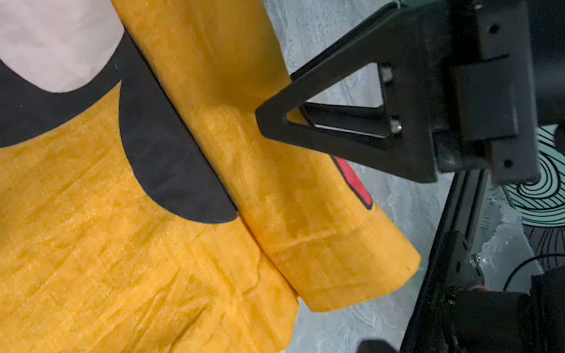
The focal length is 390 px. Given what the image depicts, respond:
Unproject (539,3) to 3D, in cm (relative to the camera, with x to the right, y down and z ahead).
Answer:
(9.5, -6.4, 17.8)

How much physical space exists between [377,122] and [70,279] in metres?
0.17

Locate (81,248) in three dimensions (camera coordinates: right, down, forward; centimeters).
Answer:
(-9.9, 3.4, 17.9)

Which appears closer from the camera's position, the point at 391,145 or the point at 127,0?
the point at 391,145

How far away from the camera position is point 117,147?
0.662ft

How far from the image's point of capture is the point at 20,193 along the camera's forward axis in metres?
0.16

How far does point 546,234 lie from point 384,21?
0.64m

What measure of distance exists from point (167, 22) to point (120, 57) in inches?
1.42

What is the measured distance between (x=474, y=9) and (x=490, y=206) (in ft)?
1.61

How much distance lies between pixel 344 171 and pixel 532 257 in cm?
55.0

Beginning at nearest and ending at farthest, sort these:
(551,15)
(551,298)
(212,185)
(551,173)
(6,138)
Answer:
(6,138)
(551,15)
(212,185)
(551,298)
(551,173)

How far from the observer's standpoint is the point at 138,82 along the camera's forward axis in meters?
0.22

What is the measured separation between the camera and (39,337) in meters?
0.16

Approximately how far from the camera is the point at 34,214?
0.16 metres

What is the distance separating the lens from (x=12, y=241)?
0.504 ft

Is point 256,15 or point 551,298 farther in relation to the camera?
point 551,298

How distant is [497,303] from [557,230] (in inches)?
13.37

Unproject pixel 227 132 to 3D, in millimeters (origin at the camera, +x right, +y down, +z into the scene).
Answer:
(-35, -26, 242)

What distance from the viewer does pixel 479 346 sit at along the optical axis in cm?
42.2

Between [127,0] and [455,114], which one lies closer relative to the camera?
[455,114]

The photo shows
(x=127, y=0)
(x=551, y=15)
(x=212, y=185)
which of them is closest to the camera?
(x=551, y=15)

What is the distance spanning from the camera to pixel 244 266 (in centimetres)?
26.0

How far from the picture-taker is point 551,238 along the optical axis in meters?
0.71
